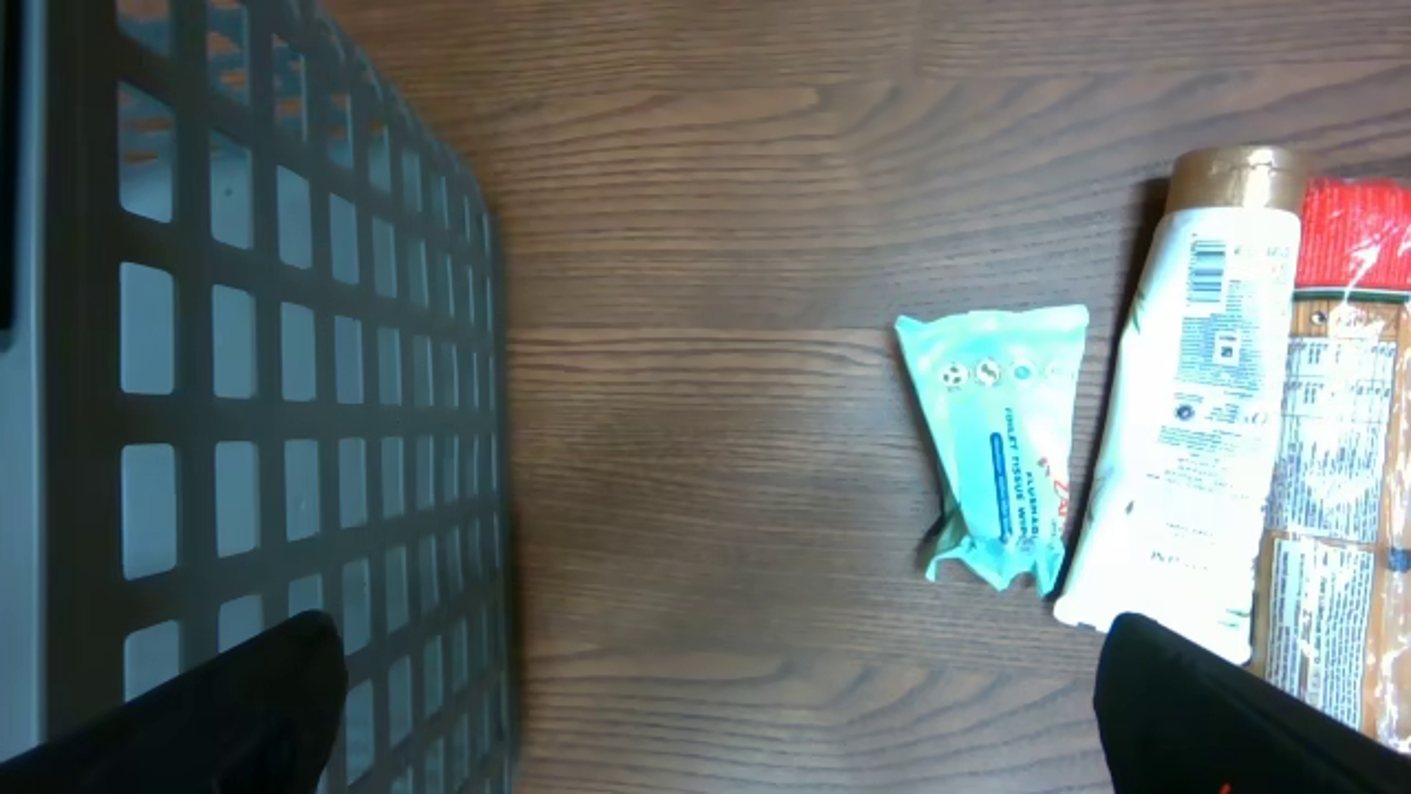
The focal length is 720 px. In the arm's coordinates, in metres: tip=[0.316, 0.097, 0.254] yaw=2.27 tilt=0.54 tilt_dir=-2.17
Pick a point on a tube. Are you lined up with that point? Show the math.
Tube: at (1173, 521)
Going straight down, the gripper lands at: (787, 499)
Offset right in the image ≈ 0.164 m
Offset up in the image ≈ -0.004 m
Image right, in the arm's axes = (cos(yaw), sin(yaw)) = (cos(2.27), sin(2.27)) = (-0.644, 0.765)
Image up, in the arm's axes = (-sin(yaw), cos(yaw)) = (-0.765, -0.644)
Move = offset right * image right + offset up * image up = 0.164 * (-0.644, 0.765) + (-0.004) * (-0.765, -0.644) = (-0.103, 0.128) m
Target = tip + move = (0.316, 0.097) + (-0.103, 0.128) = (0.213, 0.225) m
Distance to move = sqrt((-0.103)^2 + 0.128^2) = 0.164 m
Lined up (within 0.02 m)? 0.164 >= 0.02, so no
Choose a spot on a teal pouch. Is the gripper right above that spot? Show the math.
Teal pouch: at (993, 360)
Going straight down, the gripper lands at: (787, 499)
Offset right in the image ≈ 0.092 m
Offset up in the image ≈ 0.065 m
Image right, in the arm's axes = (cos(yaw), sin(yaw)) = (cos(2.27), sin(2.27)) = (-0.644, 0.765)
Image up, in the arm's axes = (-sin(yaw), cos(yaw)) = (-0.765, -0.644)
Move = offset right * image right + offset up * image up = 0.092 * (-0.644, 0.765) + 0.065 * (-0.765, -0.644) = (-0.109, 0.029) m
Target = tip + move = (0.316, 0.097) + (-0.109, 0.029) = (0.207, 0.126) m
Distance to move = sqrt((-0.109)^2 + 0.029^2) = 0.113 m
Lined up (within 0.02 m)? 0.113 >= 0.02, so no
